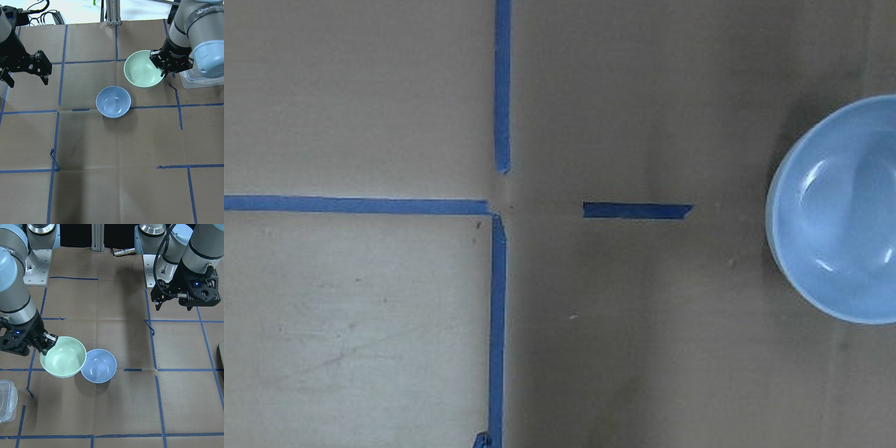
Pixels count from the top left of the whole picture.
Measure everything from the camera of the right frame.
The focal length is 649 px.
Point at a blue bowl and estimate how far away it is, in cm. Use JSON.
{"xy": [865, 208], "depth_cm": 43.6}
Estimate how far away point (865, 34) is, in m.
0.421
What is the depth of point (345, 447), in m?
0.468
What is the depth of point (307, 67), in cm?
42.0
